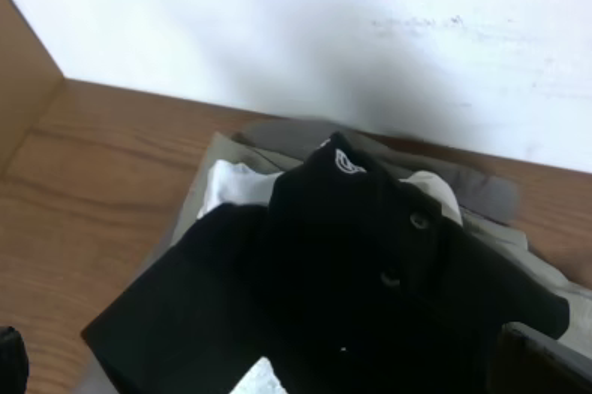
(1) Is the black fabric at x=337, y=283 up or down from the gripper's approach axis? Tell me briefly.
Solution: Shift down.
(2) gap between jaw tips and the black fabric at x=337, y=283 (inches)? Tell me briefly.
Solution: 6.3 inches in a straight line.
